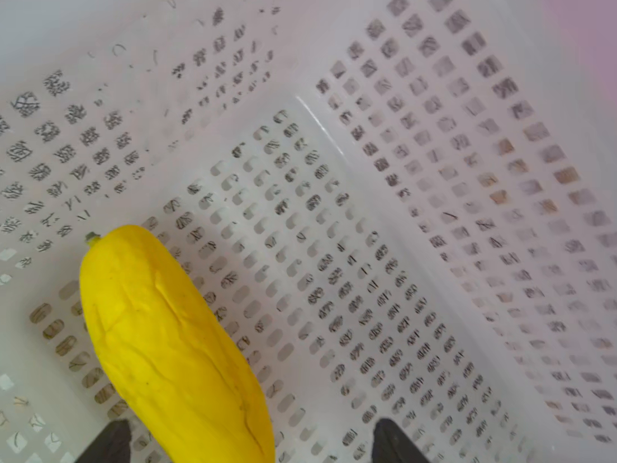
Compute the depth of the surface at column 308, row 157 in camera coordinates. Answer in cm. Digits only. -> 23
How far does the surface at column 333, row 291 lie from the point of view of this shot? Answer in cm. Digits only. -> 22
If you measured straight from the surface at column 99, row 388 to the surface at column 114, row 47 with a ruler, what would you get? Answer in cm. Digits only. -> 15
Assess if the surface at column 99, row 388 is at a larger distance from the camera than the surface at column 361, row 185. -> no
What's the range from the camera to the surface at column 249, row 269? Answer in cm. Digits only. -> 20
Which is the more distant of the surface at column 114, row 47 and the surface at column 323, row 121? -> surface at column 323, row 121
